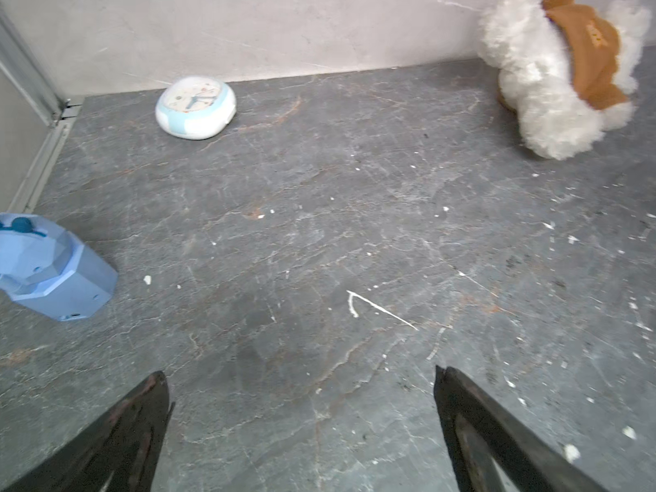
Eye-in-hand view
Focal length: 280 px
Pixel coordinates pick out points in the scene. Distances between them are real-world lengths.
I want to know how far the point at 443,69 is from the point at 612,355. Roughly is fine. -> Roughly 44 cm.
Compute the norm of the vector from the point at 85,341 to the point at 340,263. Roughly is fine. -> Roughly 25 cm.
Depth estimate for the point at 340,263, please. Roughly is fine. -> Roughly 29 cm.
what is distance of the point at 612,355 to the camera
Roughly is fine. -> Roughly 26 cm.
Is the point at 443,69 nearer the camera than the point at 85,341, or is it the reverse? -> The point at 85,341.
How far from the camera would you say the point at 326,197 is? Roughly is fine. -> Roughly 33 cm.
